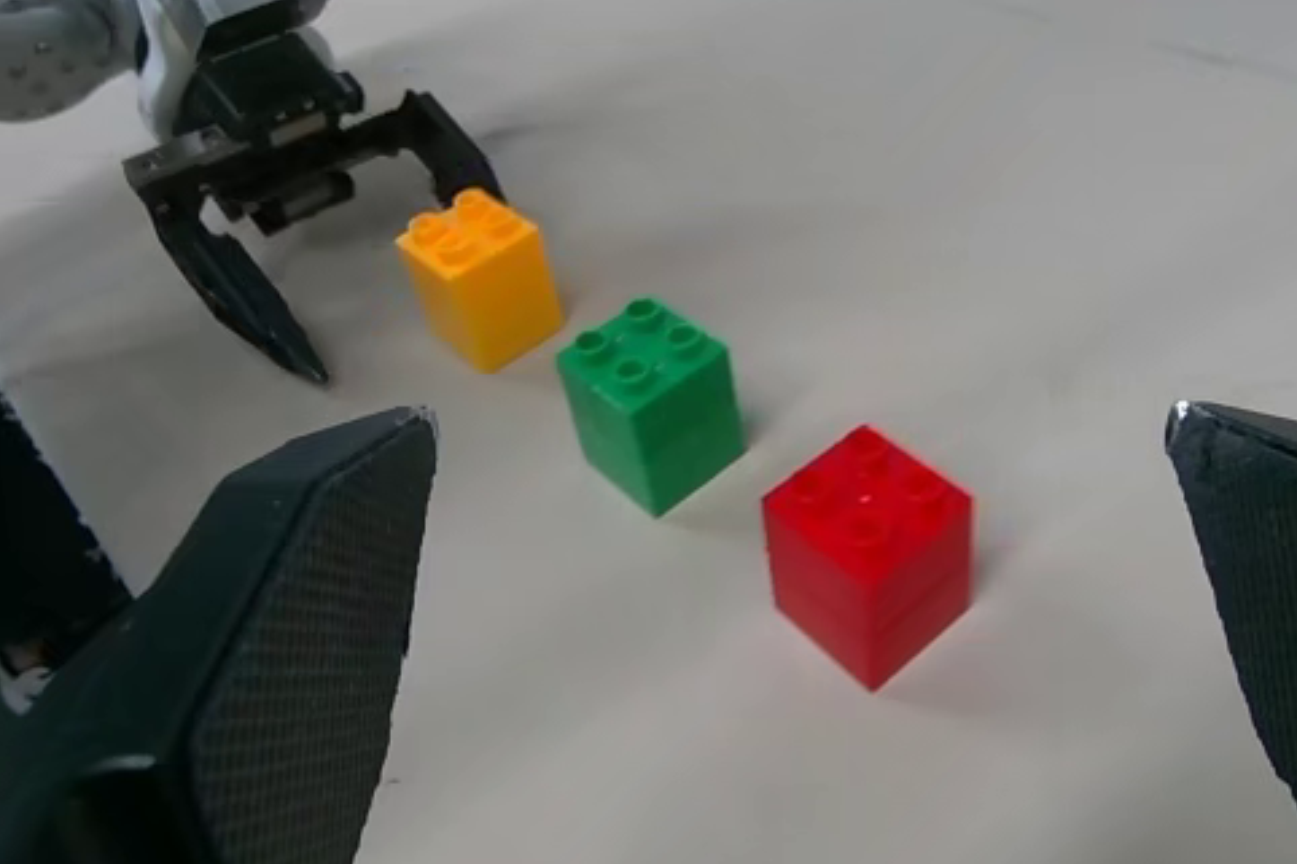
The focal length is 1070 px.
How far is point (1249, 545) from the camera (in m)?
0.086
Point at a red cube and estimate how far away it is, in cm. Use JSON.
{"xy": [870, 547], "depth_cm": 19.3}
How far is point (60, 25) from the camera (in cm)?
32.2
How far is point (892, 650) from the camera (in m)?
0.206
